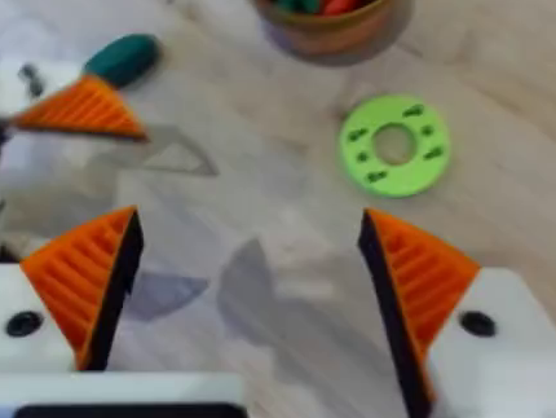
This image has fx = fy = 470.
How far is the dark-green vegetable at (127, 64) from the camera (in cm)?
41.8
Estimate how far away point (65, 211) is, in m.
0.45
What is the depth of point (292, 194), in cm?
42.4
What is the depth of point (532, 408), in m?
0.09
